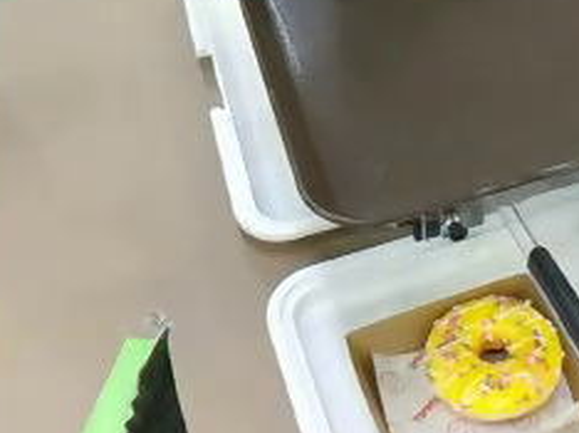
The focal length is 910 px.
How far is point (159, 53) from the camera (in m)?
0.951
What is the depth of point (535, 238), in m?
0.695
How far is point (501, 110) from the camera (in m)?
0.524
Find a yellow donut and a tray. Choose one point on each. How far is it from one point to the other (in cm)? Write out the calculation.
Yellow donut: at (491, 352), depth: about 59.5 cm
Tray: at (449, 63), depth: about 55.9 cm
Offset across the image: about 19.7 cm
Depth offset = 59.5 - 55.9 = 3.6 cm
Total distance = sqrt(offset across the image^2 + depth offset^2) = sqrt(19.7^2 + 3.6^2) = 20.0 cm
